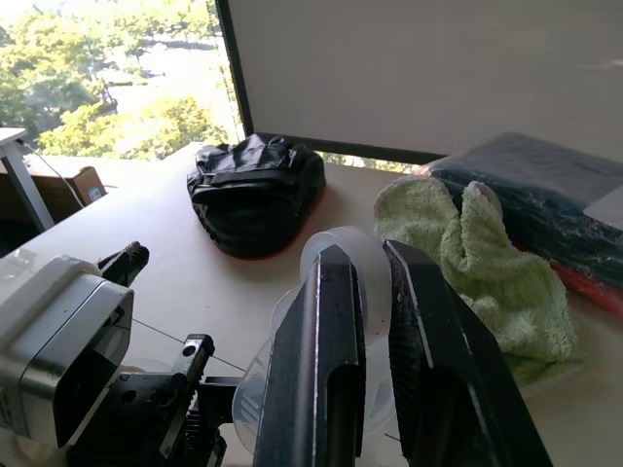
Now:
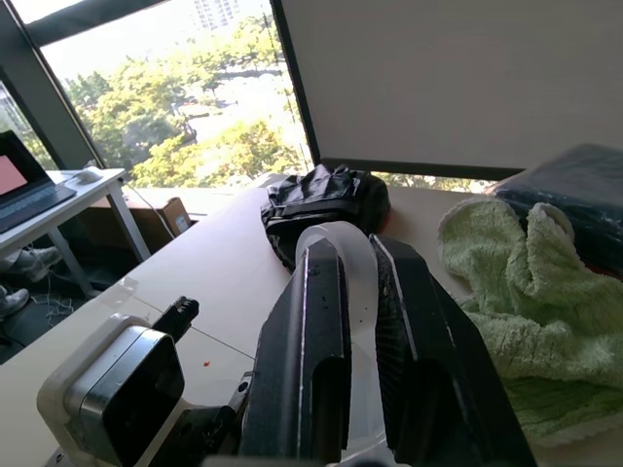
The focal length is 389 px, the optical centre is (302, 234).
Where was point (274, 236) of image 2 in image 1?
[201, 206]
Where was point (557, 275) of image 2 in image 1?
[488, 252]
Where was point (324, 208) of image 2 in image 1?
[258, 178]
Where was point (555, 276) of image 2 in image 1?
[486, 253]
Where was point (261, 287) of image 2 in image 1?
[183, 262]
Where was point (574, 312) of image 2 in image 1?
[500, 288]
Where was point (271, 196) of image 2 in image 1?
[199, 163]
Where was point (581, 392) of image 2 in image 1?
[506, 363]
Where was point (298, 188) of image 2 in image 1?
[229, 156]
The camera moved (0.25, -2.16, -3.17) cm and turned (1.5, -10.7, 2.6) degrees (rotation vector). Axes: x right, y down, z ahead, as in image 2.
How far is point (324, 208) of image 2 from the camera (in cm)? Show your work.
Same point in image 1: (258, 178)
Lens distortion: small
Without the rotation = (258, 178) rotated by (-1.5, 10.7, -2.6) degrees = (329, 189)
Parallax in y = 189 − 208 = -19 px
Pixels from centre = 189 − 234 = -45 px
Depth = (focal length × move down − pixels from centre × move ahead) / parallax = (389 × (-2.16) − (-45) × (-3.17)) / (-19) = (-840.24 − 142.65) / (-19) = -982.89 / (-19) = 51.7 cm
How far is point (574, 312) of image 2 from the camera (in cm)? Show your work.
Same point in image 1: (500, 288)
Lens distortion: small
Without the rotation = (500, 288) rotated by (-1.5, 10.7, -2.6) degrees = (606, 294)
Parallax in x = 606 − 574 = 32 px
Pixels from centre = 606 − 302 = 304 px
Depth = (focal length × move right − pixels from centre × move ahead) / parallax = (389 × 0.25 − 304 × (-3.17)) / 32 = (97.25 − (-963.68)) / 32 = 1060.93 / 32 = 33.2 cm
